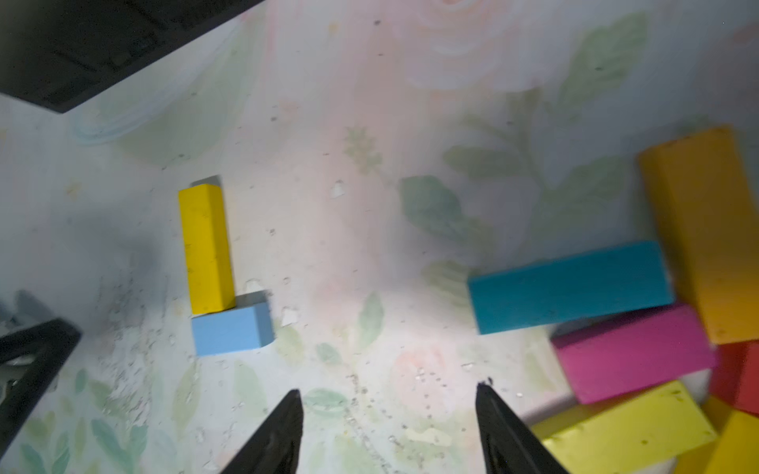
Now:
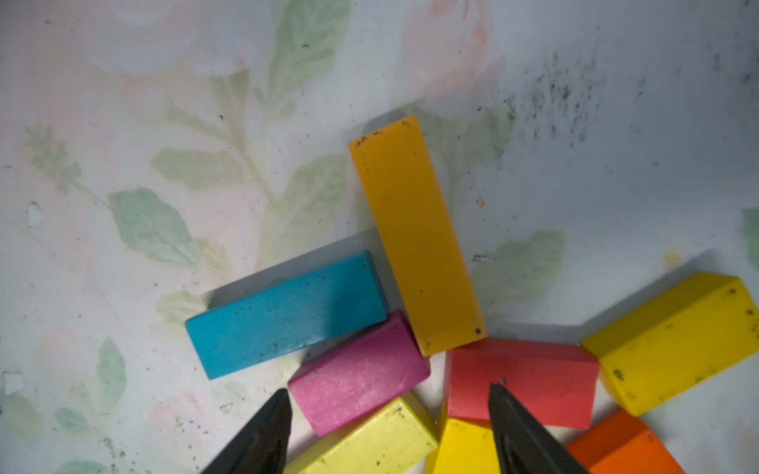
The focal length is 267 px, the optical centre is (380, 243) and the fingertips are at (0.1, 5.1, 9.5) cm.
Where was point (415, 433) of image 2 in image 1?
[692, 420]
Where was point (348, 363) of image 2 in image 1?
[626, 339]
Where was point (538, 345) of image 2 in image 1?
out of view
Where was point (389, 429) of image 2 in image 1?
[661, 410]
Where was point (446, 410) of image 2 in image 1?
[733, 401]
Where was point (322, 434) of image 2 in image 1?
[585, 401]
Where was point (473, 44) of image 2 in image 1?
out of view
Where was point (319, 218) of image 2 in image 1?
[590, 210]
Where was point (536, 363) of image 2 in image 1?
out of view
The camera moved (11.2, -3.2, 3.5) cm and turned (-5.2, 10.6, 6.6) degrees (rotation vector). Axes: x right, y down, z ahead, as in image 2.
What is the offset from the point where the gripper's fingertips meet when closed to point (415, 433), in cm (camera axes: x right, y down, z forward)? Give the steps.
Same point in image 1: (692, 420)
Lens distortion: small
Without the rotation = (692, 420) rotated by (5.2, -10.6, -6.6) degrees = (598, 335)
Parallax in x = 598 - 415 = 183 px
Pixels from centre = 598 - 380 = 218 px
Depth = (focal length · move right - pixels from centre · move ahead) / parallax = (267 · 11.2 - 218 · 3.5) / 183 = (2990.4 - 763) / 183 = 2227.4 / 183 = 12.2 cm
Right of the camera ≈ 1.6 cm
Down from the camera ≈ 8.1 cm
From the fingertips = (right, down, depth) - fingertips = (1.6, 8.1, 12.2) - (0.1, 5.1, 9.5) = (1.5, 3.0, 2.7) cm
Would the fingertips close on that exact spot? no
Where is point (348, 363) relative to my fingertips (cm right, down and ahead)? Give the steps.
Same point in image 1: (626, 339)
Lens distortion: small
Without the rotation = (626, 339) rotated by (5.2, -10.6, -6.6) degrees = (550, 280)
Parallax in x = 550 - 348 = 202 px
Pixels from centre = 550 - 380 = 170 px
Depth = (focal length · move right - pixels from centre · move ahead) / parallax = (267 · 11.2 - 170 · 3.5) / 202 = (2990.4 - 595) / 202 = 2395.4 / 202 = 11.9 cm
Right of the camera ≈ -1.5 cm
Down from the camera ≈ 5.0 cm
From the fingertips = (right, down, depth) - fingertips = (-1.5, 5.0, 11.9) - (0.1, 5.1, 9.5) = (-1.6, -0.1, 2.4) cm
Would the fingertips close on that exact spot? no
